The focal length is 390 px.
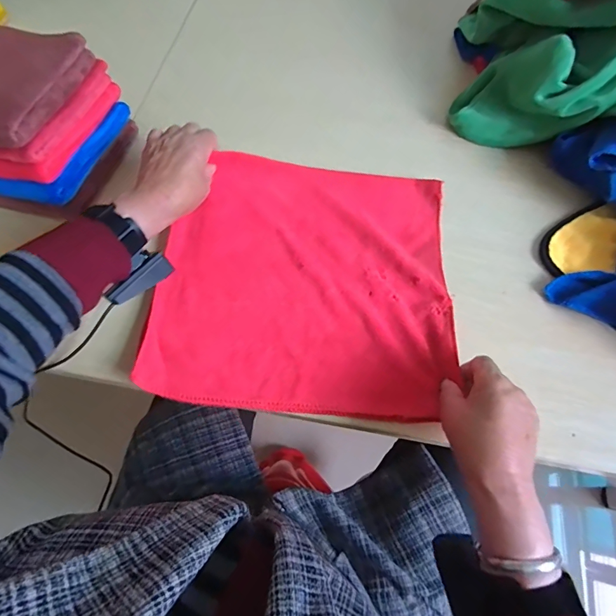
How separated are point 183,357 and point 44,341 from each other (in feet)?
0.415

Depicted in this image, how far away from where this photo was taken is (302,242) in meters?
0.466

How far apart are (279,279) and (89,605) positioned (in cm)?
32.2

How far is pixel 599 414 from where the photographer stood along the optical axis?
39.2 cm

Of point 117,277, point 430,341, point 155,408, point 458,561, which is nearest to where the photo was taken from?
point 458,561

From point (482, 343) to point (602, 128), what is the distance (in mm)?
329

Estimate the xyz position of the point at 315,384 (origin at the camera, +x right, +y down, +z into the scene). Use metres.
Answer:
(0.007, 0.077, 0.390)

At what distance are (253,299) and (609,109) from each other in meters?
0.499

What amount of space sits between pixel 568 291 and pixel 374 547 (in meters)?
0.364

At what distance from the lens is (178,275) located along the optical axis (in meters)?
0.448

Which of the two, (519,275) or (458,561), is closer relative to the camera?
(458,561)

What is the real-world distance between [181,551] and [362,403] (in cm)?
21.8

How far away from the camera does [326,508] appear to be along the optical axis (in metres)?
0.472

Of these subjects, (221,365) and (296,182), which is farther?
(296,182)

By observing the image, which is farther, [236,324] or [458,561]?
[236,324]

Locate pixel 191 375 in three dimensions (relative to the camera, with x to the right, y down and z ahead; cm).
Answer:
(-11.8, 6.9, 39.4)

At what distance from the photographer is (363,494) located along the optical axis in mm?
512

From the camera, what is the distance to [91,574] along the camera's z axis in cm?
19.1

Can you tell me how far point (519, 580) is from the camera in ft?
0.850

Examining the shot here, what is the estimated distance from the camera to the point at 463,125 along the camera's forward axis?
1.807 feet

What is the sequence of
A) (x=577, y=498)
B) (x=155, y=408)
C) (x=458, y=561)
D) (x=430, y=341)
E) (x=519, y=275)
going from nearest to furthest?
(x=458, y=561) < (x=430, y=341) < (x=519, y=275) < (x=155, y=408) < (x=577, y=498)

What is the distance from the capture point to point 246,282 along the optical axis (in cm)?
44.2

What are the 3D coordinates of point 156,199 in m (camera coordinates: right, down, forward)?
(-0.151, -0.109, 0.387)
